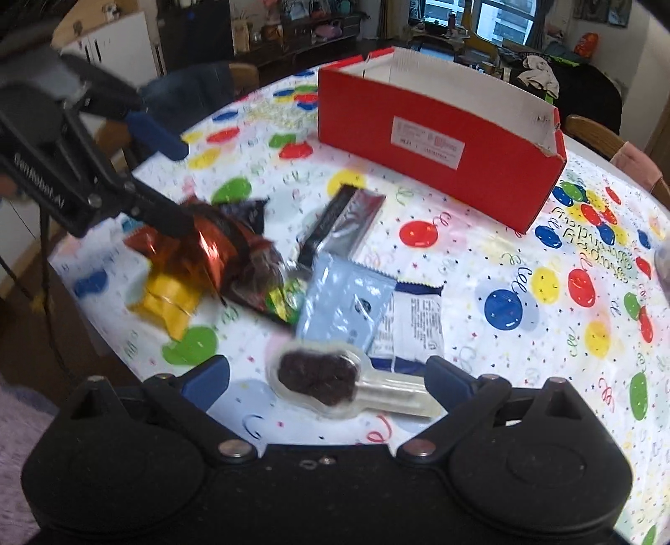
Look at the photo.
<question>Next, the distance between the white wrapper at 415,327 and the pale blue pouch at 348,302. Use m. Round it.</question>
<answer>Close to 0.05m.</answer>
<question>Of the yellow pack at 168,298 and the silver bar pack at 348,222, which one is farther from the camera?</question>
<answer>Probably the silver bar pack.</answer>
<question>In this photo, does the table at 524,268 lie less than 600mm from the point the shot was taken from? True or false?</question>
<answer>true</answer>
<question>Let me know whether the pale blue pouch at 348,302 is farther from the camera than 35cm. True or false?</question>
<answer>false</answer>
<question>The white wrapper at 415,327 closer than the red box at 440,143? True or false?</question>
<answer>true</answer>
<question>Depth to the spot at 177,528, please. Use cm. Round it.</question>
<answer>Estimated at 3cm.</answer>
